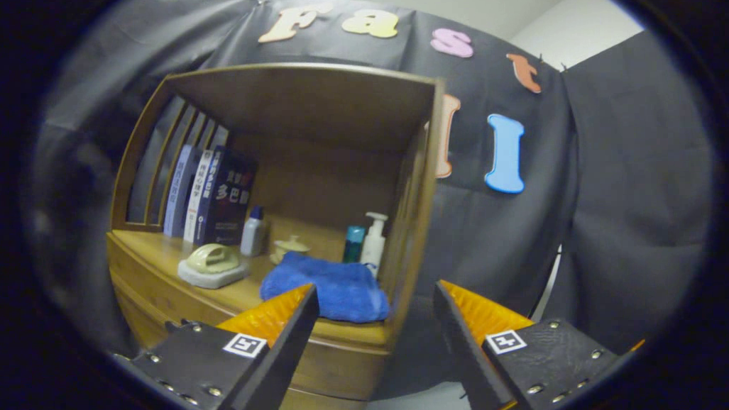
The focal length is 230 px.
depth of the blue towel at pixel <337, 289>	0.28 meters.
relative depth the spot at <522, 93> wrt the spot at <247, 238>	0.20 meters.
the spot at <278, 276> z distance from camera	0.27 meters.
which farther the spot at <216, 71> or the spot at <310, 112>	The spot at <310, 112>.
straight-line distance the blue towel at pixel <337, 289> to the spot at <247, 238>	0.32 meters.
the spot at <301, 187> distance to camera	0.61 meters.
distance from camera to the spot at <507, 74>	0.70 meters.
